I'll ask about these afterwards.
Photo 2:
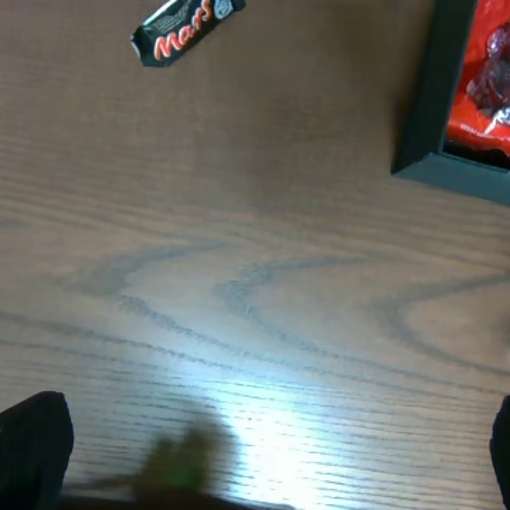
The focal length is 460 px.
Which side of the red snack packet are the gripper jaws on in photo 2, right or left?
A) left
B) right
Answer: A
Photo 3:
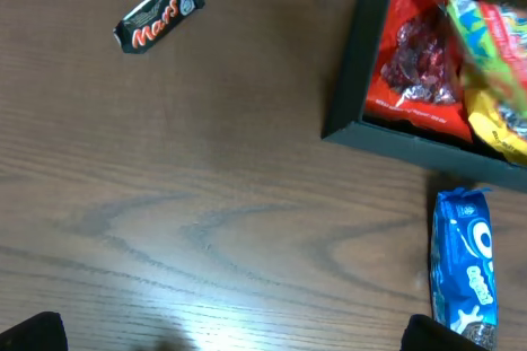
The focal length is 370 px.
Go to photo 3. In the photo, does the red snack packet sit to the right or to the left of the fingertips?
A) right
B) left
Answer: A
